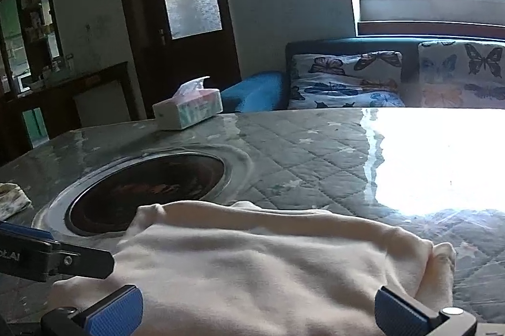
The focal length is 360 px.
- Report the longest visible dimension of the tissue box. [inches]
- 5.7 inches.
